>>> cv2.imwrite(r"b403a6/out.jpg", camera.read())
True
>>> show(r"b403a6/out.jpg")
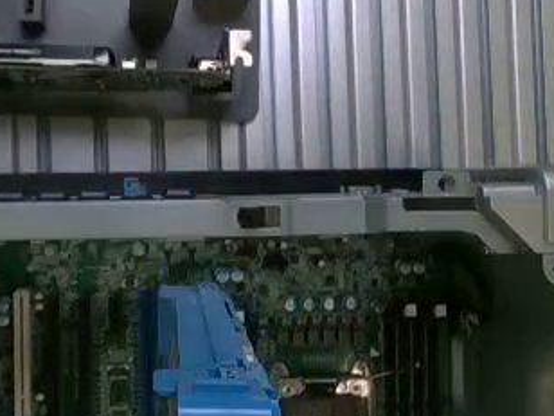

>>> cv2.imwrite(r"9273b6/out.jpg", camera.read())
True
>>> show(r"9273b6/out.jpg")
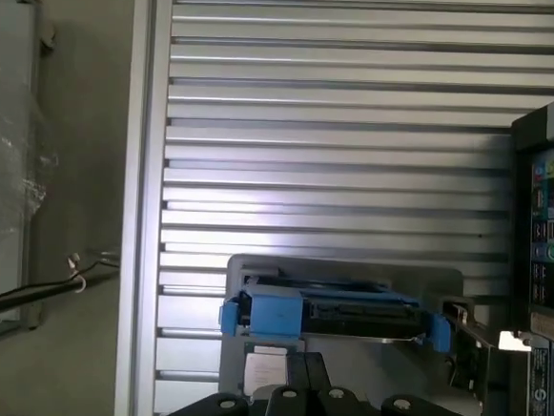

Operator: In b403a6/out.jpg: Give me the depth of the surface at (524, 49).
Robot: About 53.7 cm.
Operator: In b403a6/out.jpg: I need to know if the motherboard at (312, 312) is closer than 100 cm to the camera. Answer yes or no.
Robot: Yes.
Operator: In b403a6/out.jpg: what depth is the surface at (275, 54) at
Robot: 49.9 cm from the camera.
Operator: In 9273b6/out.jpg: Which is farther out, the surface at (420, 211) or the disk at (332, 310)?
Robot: Probably the surface at (420, 211).
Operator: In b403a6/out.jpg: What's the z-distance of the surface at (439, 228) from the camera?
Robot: The depth is 36.5 cm.
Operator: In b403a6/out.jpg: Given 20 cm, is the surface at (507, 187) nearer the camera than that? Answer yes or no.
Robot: No.
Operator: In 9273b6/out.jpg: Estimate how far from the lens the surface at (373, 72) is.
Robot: I'd estimate 35.9 cm.
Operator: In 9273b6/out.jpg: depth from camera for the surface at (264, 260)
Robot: 34.3 cm from the camera.
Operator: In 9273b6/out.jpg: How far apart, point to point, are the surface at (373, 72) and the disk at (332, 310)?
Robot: Around 25.4 cm.
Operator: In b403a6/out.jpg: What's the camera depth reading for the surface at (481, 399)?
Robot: 48.4 cm or so.
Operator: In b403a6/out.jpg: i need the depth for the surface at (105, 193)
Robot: 45.6 cm, roughly.
